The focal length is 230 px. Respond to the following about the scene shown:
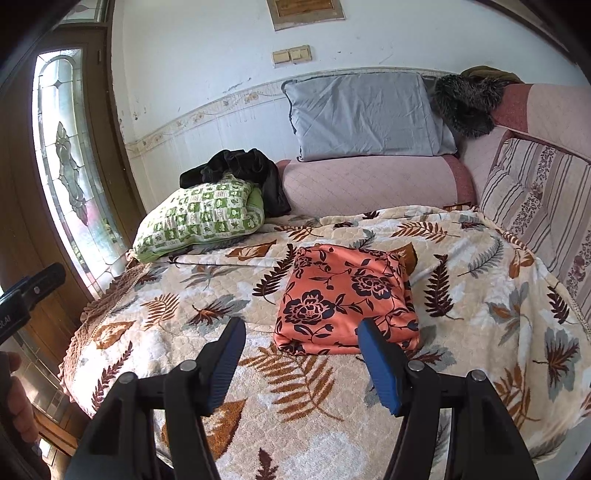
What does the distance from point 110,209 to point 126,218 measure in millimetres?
132

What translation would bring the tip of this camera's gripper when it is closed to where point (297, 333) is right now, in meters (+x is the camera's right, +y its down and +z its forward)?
(-0.004, 0.076, 0.205)

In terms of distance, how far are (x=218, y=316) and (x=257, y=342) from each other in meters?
0.125

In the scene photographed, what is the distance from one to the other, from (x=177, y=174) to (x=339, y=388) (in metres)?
1.321

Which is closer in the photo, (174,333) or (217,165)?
(174,333)

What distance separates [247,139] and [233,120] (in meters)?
0.127

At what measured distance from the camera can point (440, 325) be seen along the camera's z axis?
0.341 meters

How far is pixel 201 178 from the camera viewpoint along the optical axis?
2.478 ft

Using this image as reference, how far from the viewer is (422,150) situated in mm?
717

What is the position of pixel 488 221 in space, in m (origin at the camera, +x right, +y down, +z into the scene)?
(0.632, -0.129, 0.557)

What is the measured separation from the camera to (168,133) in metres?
0.976

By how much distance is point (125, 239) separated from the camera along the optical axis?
1027 millimetres

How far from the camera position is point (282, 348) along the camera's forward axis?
34.6cm

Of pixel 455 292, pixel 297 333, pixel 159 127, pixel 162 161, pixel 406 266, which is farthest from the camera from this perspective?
pixel 162 161

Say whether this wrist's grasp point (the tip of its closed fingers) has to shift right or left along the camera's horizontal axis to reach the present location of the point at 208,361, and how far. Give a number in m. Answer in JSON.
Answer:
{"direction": "left", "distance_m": 0.040}

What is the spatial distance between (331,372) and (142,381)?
0.990 feet

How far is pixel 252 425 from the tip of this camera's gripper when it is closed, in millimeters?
243

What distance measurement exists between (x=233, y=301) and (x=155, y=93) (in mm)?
1296

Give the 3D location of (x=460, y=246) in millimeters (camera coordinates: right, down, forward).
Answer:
(430, -38, 496)

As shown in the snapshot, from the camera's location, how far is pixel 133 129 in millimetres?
959

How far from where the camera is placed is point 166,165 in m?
1.088

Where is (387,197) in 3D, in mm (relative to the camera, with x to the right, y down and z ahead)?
(298, -215, 714)

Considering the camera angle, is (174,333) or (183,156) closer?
(174,333)

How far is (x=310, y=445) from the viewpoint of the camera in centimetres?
22.2

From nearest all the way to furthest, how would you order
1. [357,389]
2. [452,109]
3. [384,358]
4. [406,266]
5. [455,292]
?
[384,358] < [357,389] < [455,292] < [406,266] < [452,109]

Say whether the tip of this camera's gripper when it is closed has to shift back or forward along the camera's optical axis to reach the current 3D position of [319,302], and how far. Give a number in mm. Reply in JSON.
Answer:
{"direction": "forward", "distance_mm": 238}

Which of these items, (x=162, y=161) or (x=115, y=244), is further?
(x=162, y=161)
